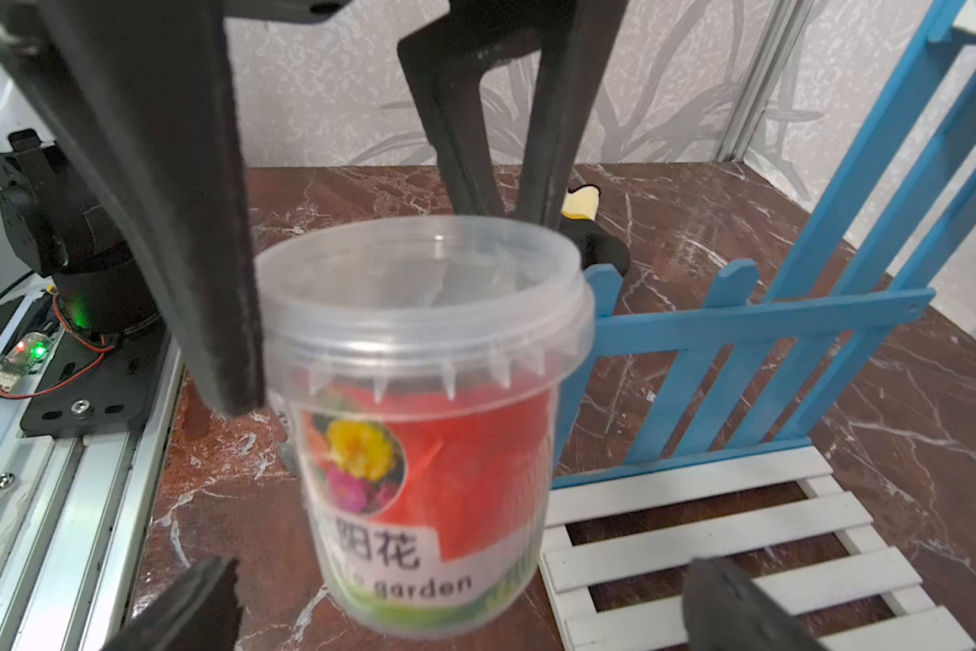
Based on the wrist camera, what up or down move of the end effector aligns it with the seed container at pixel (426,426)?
Aligning the fingers with the seed container, as seen in the wrist camera, takes a vertical move of 1.3 inches up.
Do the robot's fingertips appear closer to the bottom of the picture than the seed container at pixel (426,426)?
Yes.
